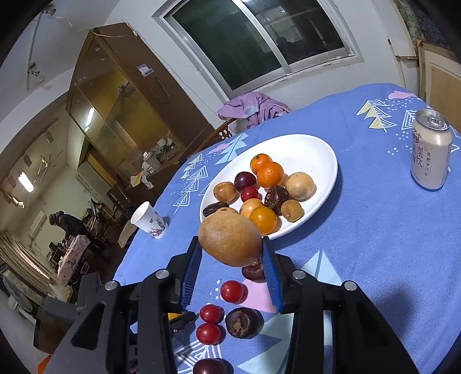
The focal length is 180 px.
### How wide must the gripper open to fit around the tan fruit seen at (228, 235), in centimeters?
4.3 centimeters

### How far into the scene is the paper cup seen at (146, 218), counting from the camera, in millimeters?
394 millimeters

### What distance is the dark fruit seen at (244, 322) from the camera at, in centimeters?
15.5 centimeters

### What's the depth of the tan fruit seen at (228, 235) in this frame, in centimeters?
10.3 centimeters

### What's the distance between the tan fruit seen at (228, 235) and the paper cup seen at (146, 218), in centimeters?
35.7 centimeters

